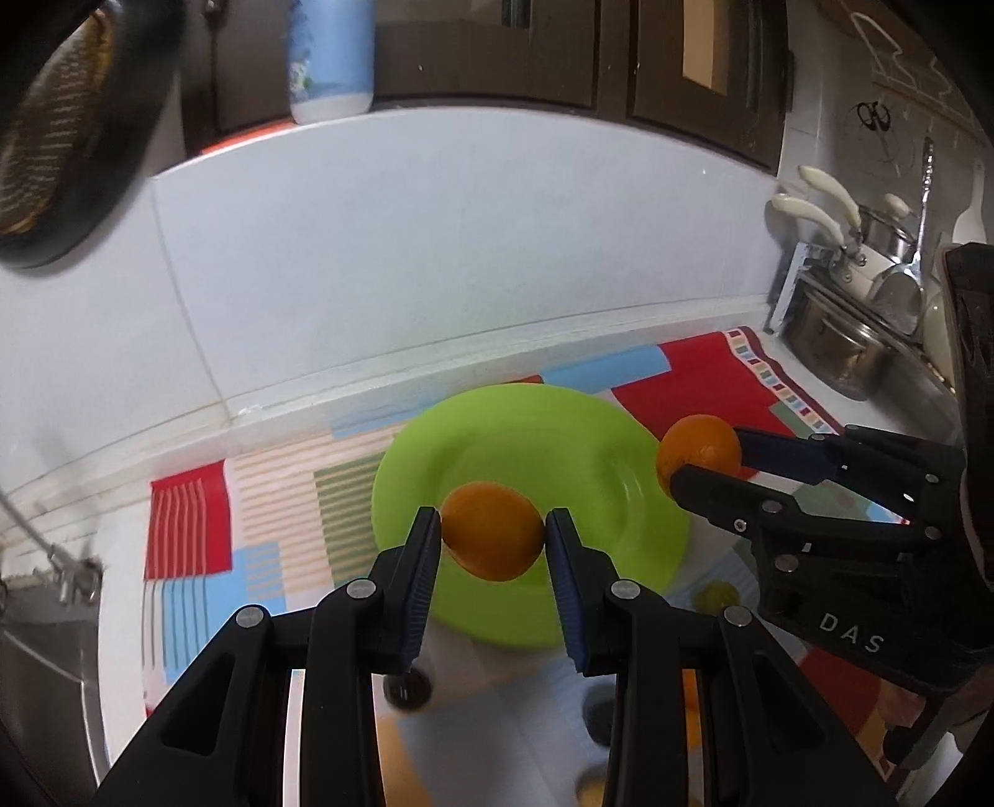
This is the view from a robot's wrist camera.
object width the small round orange fruit at column 491, row 527 - 1.4 inches
the green plate at column 560, row 446-the small round orange fruit at column 491, row 527 closer to camera - the small round orange fruit
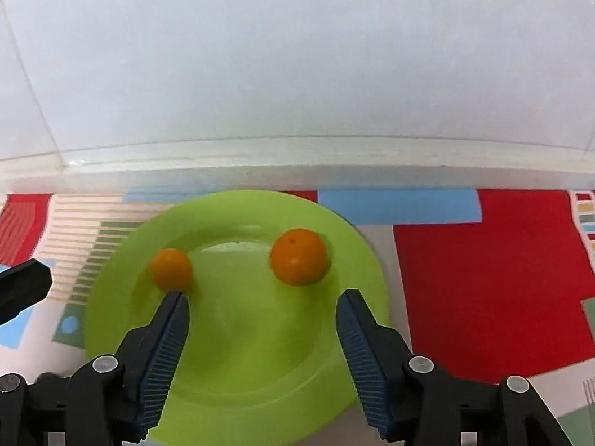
object width the small fruit at column 300, row 260 - 1.6 inches
the small fruit at column 300, row 260-the lime-green plate at column 262, row 374 closer to camera - the lime-green plate
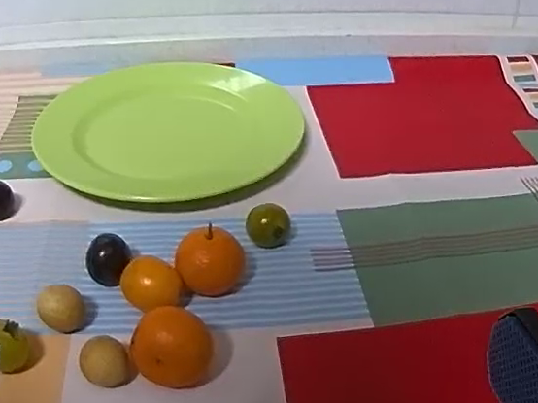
object width the large orange at column 172, row 344 - 1.5 inches
the pale round fruit at column 101, row 361-the green plate at column 161, row 133 closer to camera - the pale round fruit
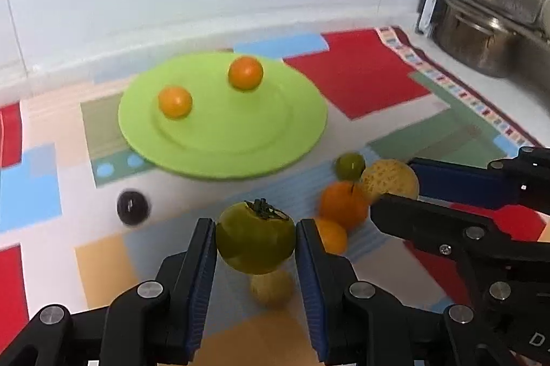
object width the green fruit at column 254, row 236 - 1.1 inches
the green fruit at column 254, row 236-the green plate at column 233, row 134 closer to camera - the green fruit
